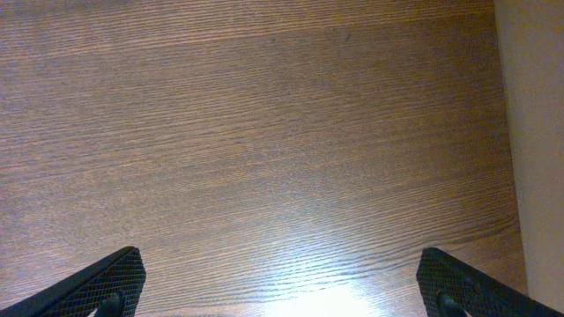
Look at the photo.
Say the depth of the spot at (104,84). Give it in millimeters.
About 260 millimeters.

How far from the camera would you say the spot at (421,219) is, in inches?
About 12.8 inches.

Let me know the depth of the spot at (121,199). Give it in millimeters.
About 265 millimeters.

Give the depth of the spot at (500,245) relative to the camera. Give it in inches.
About 13.7 inches.

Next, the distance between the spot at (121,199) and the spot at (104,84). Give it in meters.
About 0.107 meters.

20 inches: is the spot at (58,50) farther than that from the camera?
No.

